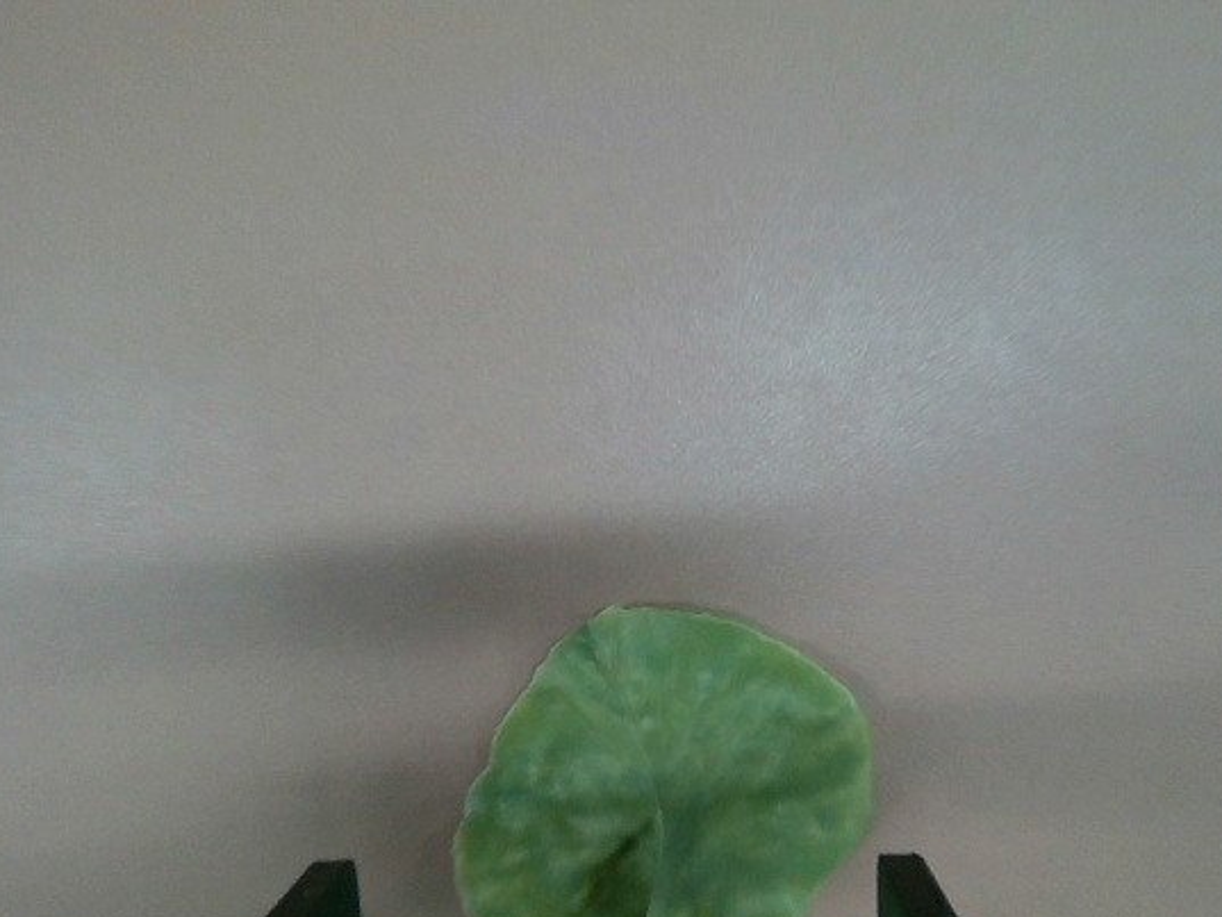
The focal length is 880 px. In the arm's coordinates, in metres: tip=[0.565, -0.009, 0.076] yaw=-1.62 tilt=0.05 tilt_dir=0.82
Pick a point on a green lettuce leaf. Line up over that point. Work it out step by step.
Green lettuce leaf: pixel (665, 806)
Going straight down, the gripper lands at: (645, 747)
Error right in the picture ≈ 0.005 m
Error up in the picture ≈ -0.016 m
Picture right, in the arm's axes = (cos(yaw), sin(yaw)) = (cos(-1.62), sin(-1.62)) = (-0.049, -0.999)
Picture up, in the arm's axes = (-sin(yaw), cos(yaw)) = (0.999, -0.049)
Move = error right · picture right + error up · picture up = 0.005 · (-0.049, -0.999) + (-0.016) · (0.999, -0.049) = (-0.016, -0.004) m
Goal = tip + move = (0.565, -0.009) + (-0.016, -0.004) = (0.549, -0.013) m
Distance to move = √((-0.016)² + (-0.004)²) = 0.016 m
Lined up already (within 0.02 m)? 0.016 < 0.02, so yes
